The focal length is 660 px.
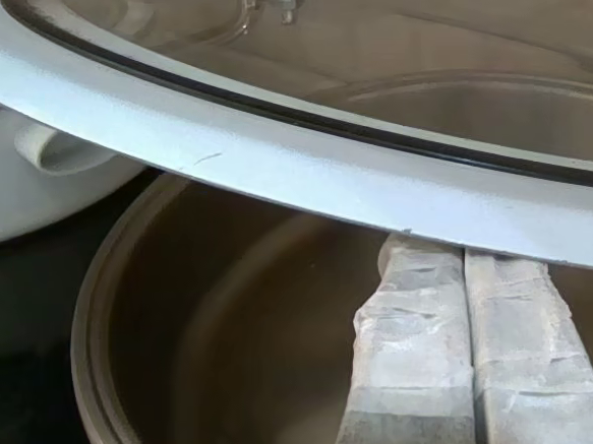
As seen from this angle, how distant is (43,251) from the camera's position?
50.6 cm

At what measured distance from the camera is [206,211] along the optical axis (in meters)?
0.355

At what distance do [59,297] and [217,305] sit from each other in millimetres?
151

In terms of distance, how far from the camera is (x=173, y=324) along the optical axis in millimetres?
334

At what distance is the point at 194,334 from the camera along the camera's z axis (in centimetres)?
34.7

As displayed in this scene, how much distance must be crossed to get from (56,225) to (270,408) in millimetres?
273

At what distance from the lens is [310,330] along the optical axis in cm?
36.3

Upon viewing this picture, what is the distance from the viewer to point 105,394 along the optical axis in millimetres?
247

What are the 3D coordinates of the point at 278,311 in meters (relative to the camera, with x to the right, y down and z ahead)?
(-0.009, 0.050, 0.370)

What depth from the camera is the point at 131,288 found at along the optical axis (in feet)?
1.007

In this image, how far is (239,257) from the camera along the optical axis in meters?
0.375

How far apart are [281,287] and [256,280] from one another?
0.55 inches

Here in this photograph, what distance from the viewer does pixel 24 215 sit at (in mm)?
504

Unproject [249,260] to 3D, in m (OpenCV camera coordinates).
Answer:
(-0.025, 0.022, 0.379)

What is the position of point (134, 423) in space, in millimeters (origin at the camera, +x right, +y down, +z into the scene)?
(-57, 73, 245)
